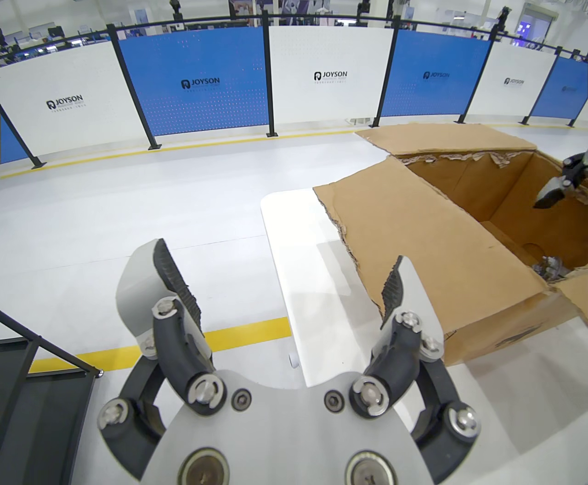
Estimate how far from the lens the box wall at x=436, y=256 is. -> It's about 0.174 metres away.
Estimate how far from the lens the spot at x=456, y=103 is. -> It's about 2.902 metres away.
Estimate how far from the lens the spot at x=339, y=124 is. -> It's about 2.879 metres away.
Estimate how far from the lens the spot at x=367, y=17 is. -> It's about 2.154 metres away.
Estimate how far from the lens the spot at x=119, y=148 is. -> It's about 2.497 metres away.
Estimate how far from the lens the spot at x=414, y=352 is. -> It's about 0.073 metres away.
